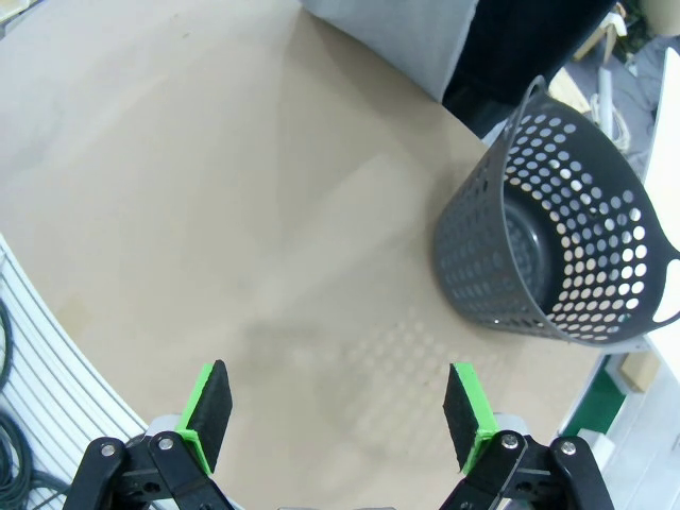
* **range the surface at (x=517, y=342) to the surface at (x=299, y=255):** 0.319 meters
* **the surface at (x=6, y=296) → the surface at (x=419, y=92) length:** 0.773 meters
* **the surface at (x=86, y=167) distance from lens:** 0.429 meters
